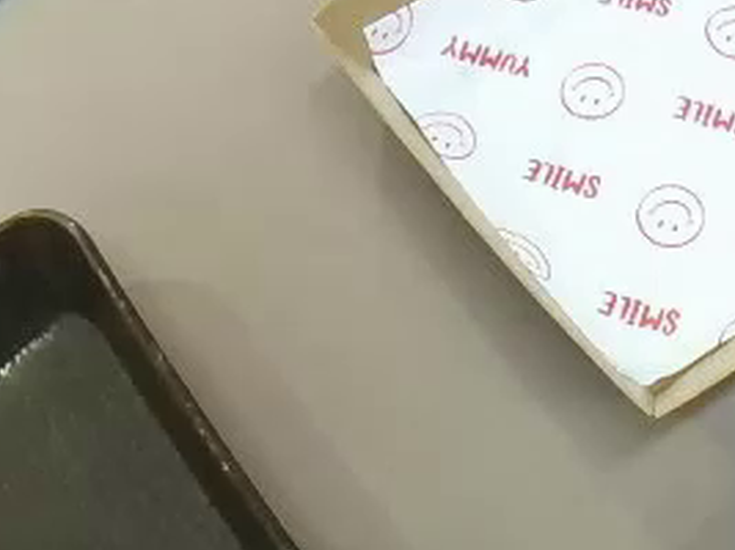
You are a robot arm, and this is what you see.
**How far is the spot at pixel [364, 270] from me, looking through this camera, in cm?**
Estimated at 27.2 centimeters.

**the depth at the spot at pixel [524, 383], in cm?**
The depth is 25.0 centimeters.

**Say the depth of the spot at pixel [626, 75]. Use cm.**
Somewhere near 26.9 centimeters.

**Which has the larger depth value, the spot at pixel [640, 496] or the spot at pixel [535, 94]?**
The spot at pixel [535, 94] sits farther back.

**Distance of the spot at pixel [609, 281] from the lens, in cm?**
Approximately 25.0 centimeters.

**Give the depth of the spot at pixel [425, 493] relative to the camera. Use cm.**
The camera is 24.8 centimeters from the spot at pixel [425, 493].

